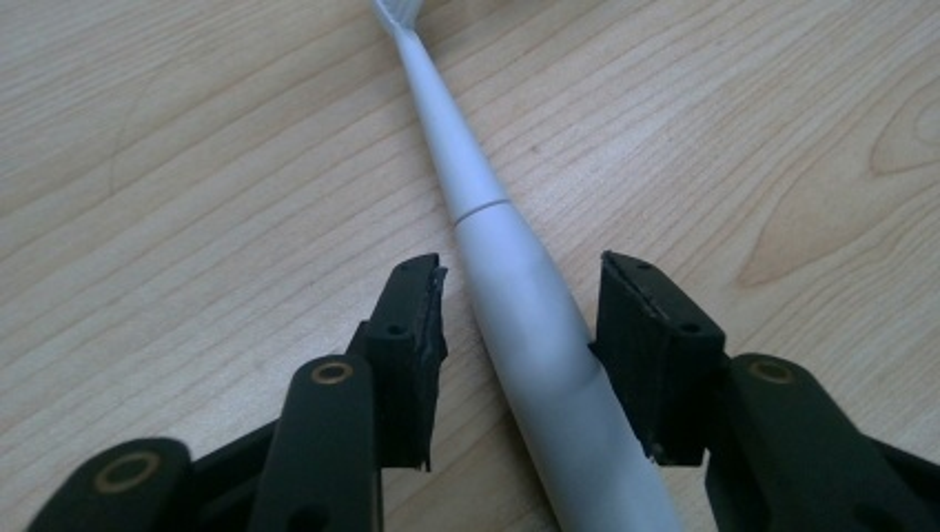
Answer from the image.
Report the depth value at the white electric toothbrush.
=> 10.4 centimeters
